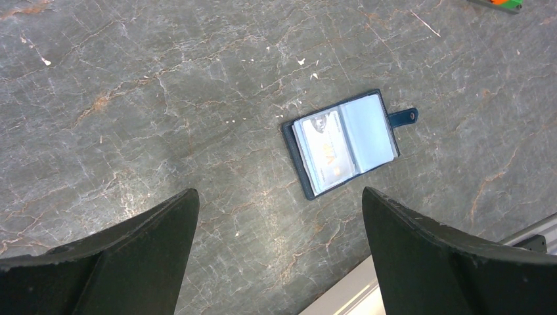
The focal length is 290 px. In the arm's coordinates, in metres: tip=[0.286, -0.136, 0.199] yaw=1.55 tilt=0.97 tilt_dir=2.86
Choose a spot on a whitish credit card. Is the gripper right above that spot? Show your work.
Whitish credit card: pixel (322, 127)
Spot straight below the gripper: (223, 181)
Offset right in the picture ≈ 0.121 m
Offset up in the picture ≈ 0.066 m
Picture right, in the arm's axes = (cos(yaw), sin(yaw)) = (cos(1.55), sin(1.55)) = (0.021, 1.000)
Picture up, in the arm's axes = (-sin(yaw), cos(yaw)) = (-1.000, 0.021)
Move = offset right · picture right + offset up · picture up = 0.121 · (0.021, 1.000) + 0.066 · (-1.000, 0.021) = (-0.063, 0.122) m
New position = tip + move = (0.286, -0.136) + (-0.063, 0.122) = (0.223, -0.014) m
Length of the move = √((-0.063)² + 0.122²) = 0.137 m
Lined up (within 0.02 m)? 0.137 ≥ 0.02, so no
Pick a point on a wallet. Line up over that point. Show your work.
Wallet: pixel (341, 140)
Spot straight below the gripper: (223, 181)
Offset right in the picture ≈ 0.150 m
Offset up in the picture ≈ 0.050 m
Picture right, in the arm's axes = (cos(yaw), sin(yaw)) = (cos(1.55), sin(1.55)) = (0.021, 1.000)
Picture up, in the arm's axes = (-sin(yaw), cos(yaw)) = (-1.000, 0.021)
Move = offset right · picture right + offset up · picture up = 0.150 · (0.021, 1.000) + 0.050 · (-1.000, 0.021) = (-0.047, 0.151) m
New position = tip + move = (0.286, -0.136) + (-0.047, 0.151) = (0.239, 0.015) m
Length of the move = √((-0.047)² + 0.151²) = 0.158 m
Lined up already (within 0.02 m)? 0.158 ≥ 0.02, so no
